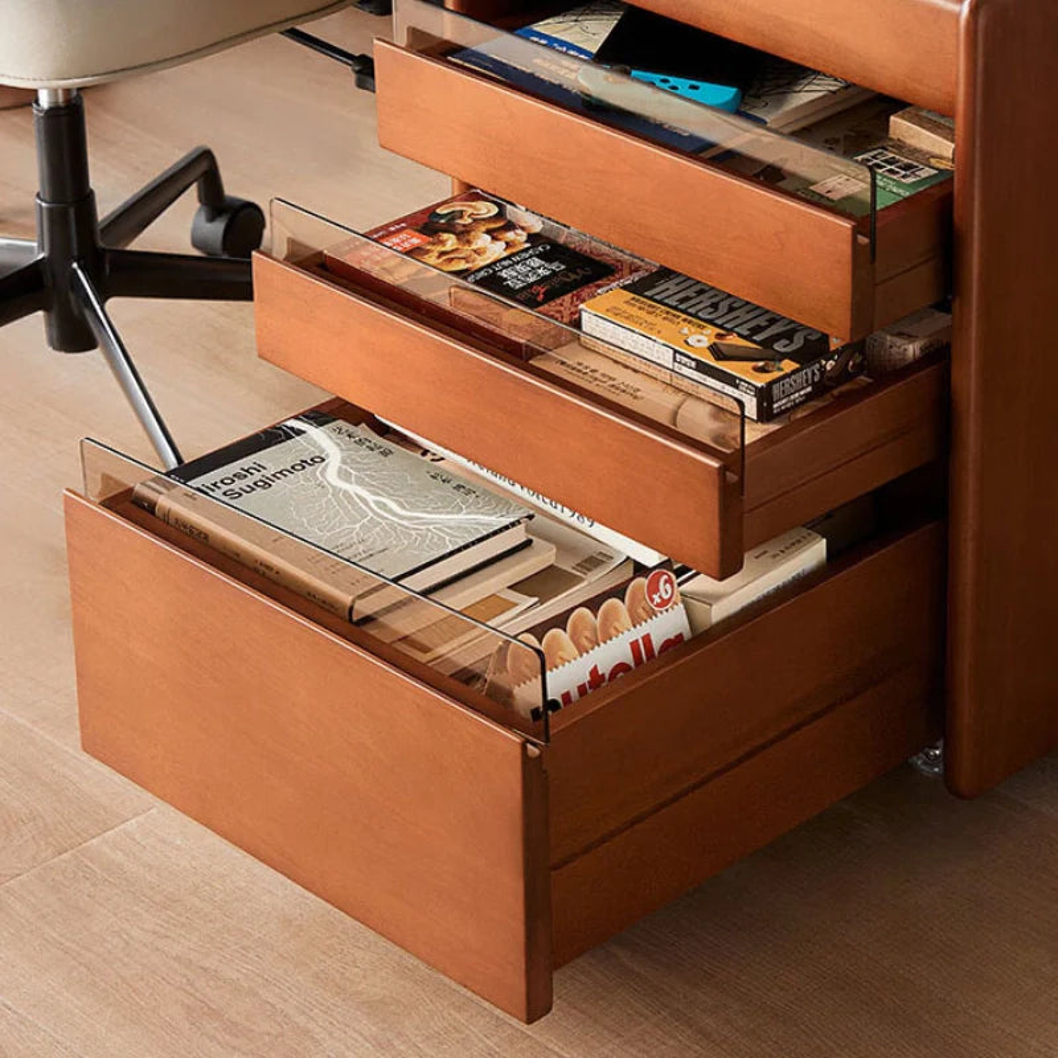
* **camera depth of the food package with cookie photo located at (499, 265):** 2.08 m.
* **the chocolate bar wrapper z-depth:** 1.97 m.
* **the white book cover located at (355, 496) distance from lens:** 2.03 m.
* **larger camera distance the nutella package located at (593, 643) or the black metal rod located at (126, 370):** The black metal rod.
